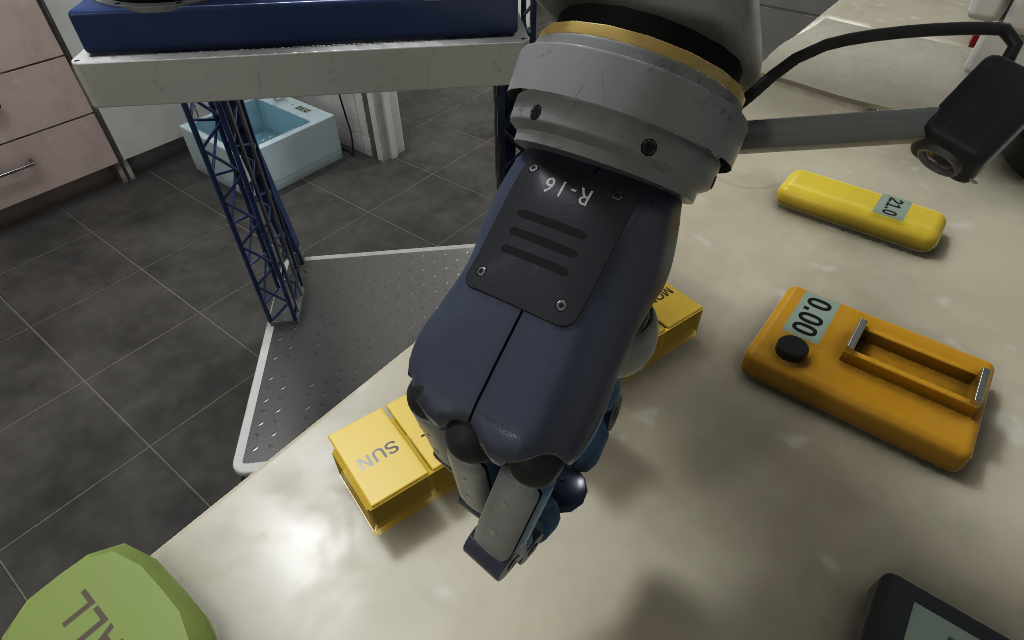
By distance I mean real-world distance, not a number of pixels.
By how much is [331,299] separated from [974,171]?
1330 mm

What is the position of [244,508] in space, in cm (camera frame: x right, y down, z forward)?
(-12.4, 8.7, 27.6)

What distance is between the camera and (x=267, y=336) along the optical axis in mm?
1287

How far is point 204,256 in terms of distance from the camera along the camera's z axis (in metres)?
1.783

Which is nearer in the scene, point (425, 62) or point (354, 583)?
point (354, 583)

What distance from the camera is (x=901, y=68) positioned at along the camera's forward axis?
25.12 inches

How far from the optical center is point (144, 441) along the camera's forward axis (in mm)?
1308

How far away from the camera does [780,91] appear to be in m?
0.606

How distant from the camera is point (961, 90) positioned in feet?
0.495

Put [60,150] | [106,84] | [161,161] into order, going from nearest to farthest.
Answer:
[106,84] < [60,150] < [161,161]

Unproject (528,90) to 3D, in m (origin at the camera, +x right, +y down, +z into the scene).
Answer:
(0.004, -0.062, 0.162)

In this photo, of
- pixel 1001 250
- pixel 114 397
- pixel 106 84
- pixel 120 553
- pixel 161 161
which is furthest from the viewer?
pixel 161 161

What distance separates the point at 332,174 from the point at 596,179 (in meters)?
2.133

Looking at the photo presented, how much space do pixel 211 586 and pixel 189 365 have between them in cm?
138.8

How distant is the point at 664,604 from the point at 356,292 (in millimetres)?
1233

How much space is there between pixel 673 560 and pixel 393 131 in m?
2.102

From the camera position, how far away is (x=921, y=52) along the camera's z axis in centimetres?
67.0

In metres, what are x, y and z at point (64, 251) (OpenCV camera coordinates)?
(-1.355, -0.207, 1.805)

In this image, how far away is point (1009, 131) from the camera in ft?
0.478

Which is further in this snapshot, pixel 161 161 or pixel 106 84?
pixel 161 161

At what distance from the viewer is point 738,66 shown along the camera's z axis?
0.151 metres

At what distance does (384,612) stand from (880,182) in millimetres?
480

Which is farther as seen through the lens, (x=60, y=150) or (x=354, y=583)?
(x=60, y=150)
